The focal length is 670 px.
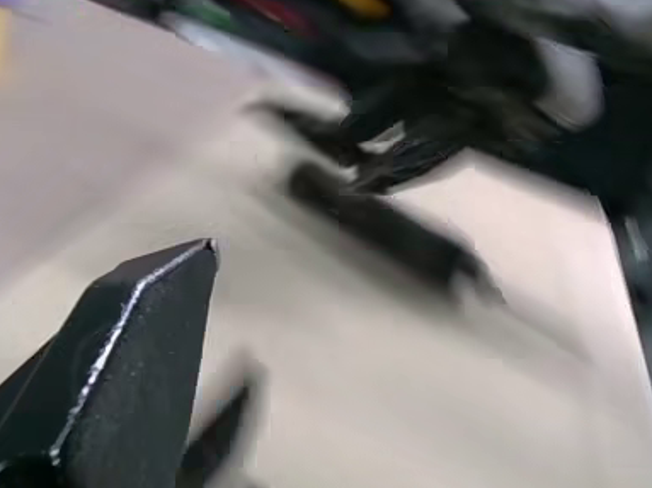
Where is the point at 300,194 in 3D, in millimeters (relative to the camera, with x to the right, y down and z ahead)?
(-20, -39, 531)

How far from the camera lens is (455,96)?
334 mm

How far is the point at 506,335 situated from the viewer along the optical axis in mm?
460

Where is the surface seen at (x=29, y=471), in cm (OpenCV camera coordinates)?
(-2.5, 1.9, 6.0)

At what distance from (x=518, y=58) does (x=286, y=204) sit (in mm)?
252

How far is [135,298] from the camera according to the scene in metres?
0.076

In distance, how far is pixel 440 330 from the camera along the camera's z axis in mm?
445

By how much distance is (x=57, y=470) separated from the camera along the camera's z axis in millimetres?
60

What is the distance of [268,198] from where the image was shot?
52.4 centimetres

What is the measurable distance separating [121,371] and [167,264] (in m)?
0.019

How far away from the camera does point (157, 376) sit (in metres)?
0.080

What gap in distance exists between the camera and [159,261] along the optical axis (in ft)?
0.289

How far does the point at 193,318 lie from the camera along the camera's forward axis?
3.67 inches

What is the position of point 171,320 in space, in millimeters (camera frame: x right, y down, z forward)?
(-19, 9, 85)
